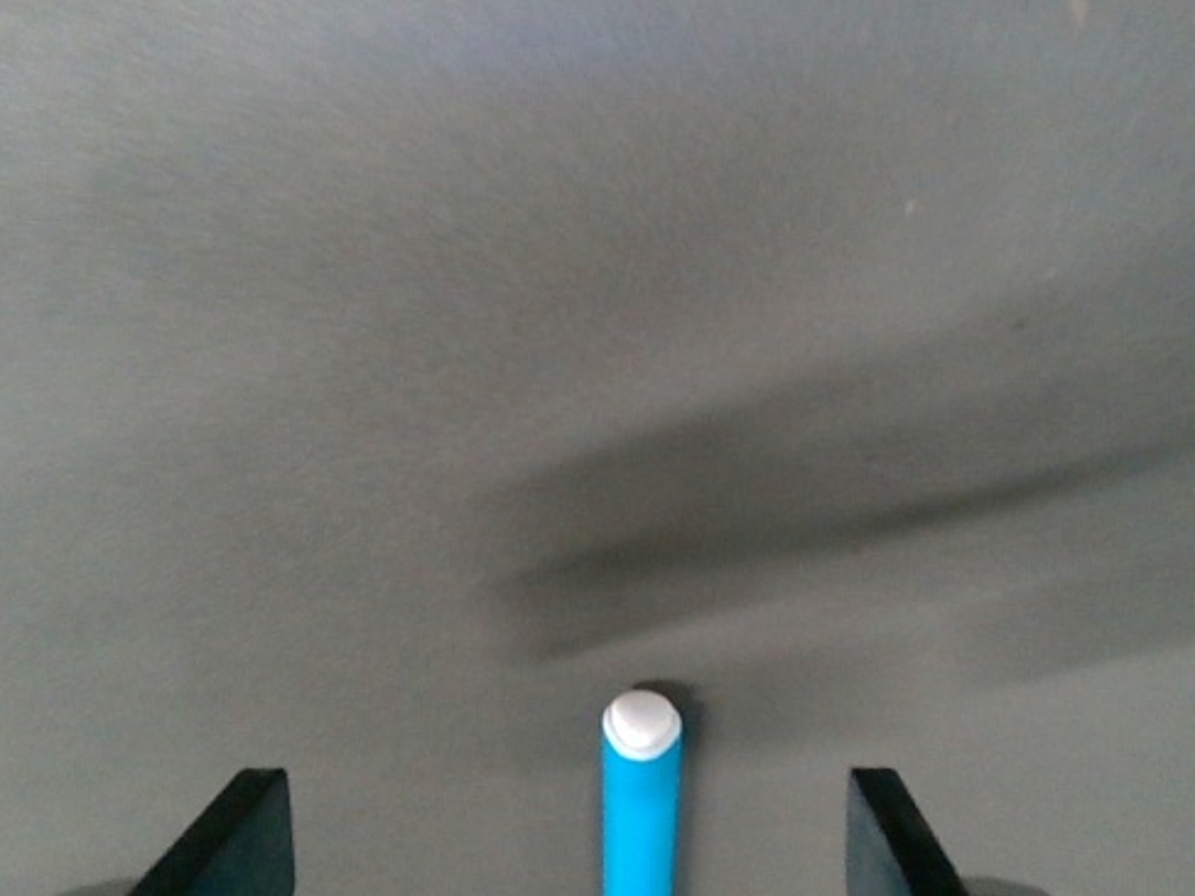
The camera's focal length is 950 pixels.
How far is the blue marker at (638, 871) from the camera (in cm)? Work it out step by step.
Physical size ~ 1.4 cm
Opposite edges: (604, 871), (673, 871)
Size in pixels = 673 - 604 = 69 px
Depth = focal length * physical size / size in pixels = 950 * 1.4 / 69 = 19.3 cm
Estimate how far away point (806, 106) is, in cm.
12.7
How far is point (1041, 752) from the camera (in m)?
0.188
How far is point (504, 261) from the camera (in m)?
0.142
